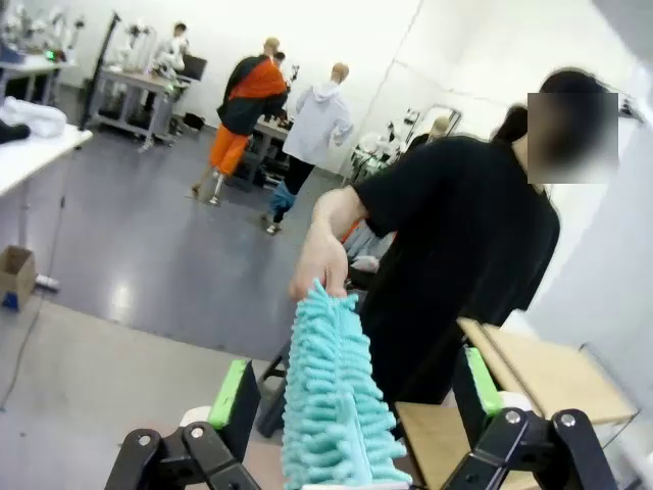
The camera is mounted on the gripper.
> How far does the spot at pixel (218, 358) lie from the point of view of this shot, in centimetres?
About 183.8 centimetres
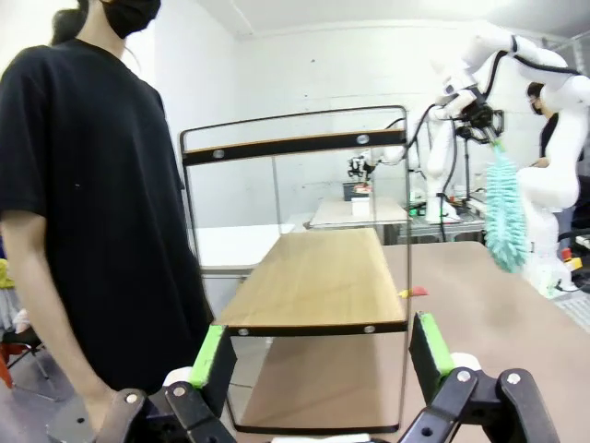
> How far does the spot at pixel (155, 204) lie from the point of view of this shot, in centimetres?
About 52.2 centimetres
